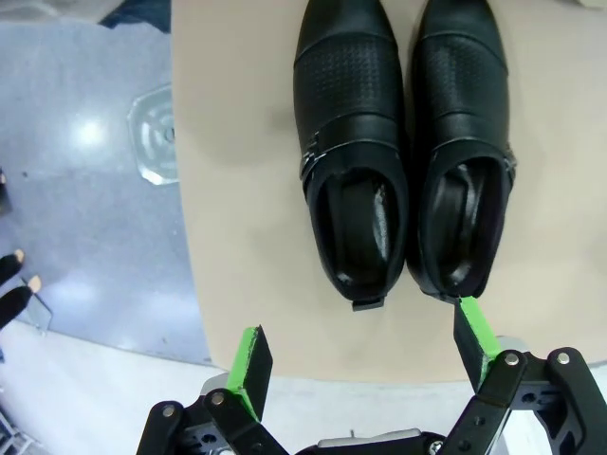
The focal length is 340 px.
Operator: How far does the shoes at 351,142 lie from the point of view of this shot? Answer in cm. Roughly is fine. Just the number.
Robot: 21
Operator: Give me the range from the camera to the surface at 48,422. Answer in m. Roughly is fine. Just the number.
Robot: 2.29
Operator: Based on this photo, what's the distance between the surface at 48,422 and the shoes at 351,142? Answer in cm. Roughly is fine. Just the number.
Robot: 377
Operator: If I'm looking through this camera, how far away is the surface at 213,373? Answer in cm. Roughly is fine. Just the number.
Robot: 162
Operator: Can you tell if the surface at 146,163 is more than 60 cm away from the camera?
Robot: Yes.
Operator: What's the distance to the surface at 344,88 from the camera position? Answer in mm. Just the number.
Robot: 225
